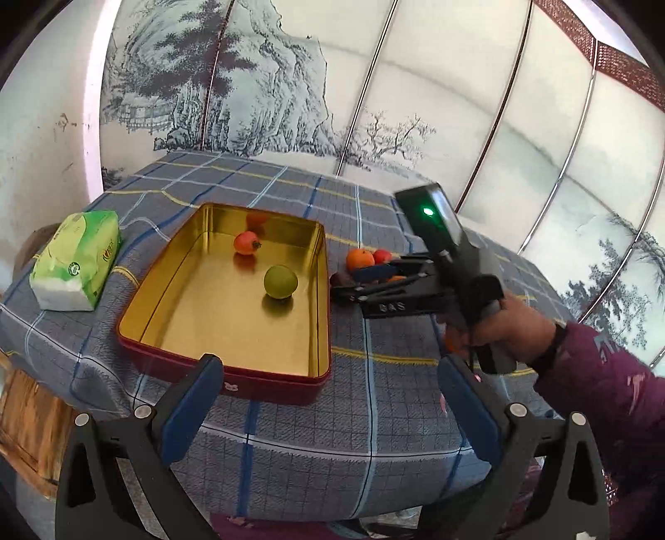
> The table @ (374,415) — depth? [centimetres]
20.9 cm
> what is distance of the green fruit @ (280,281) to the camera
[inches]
10.6 in
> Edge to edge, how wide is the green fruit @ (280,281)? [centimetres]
3.7 cm
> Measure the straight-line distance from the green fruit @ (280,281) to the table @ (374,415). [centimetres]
16.5 cm
